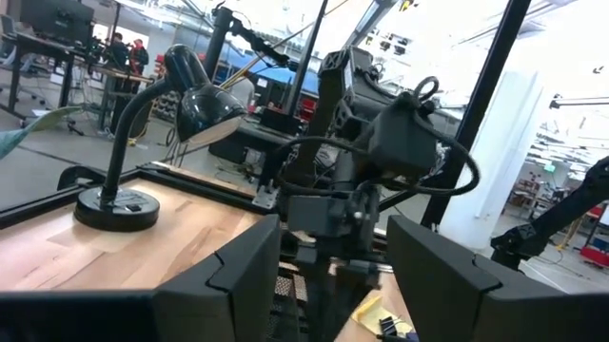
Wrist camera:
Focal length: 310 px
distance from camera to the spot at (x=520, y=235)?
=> 0.95m
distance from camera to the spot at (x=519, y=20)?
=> 0.62m
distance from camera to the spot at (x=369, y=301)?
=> 0.52m
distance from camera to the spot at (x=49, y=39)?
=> 3.28m
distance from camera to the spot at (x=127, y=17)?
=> 4.10m
